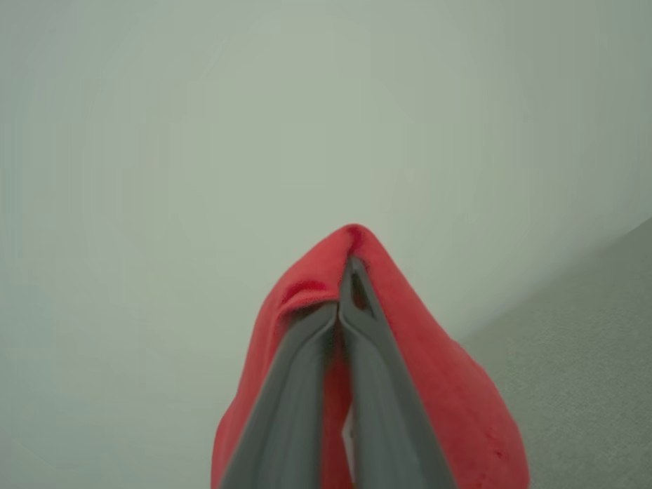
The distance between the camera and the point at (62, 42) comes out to seventeen inches.
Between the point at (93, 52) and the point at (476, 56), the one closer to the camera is the point at (93, 52).
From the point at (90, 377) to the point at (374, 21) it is twenty-seven inches.
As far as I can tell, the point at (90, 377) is twenty-one inches from the camera.
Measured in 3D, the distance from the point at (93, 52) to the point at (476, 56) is twenty-two inches.
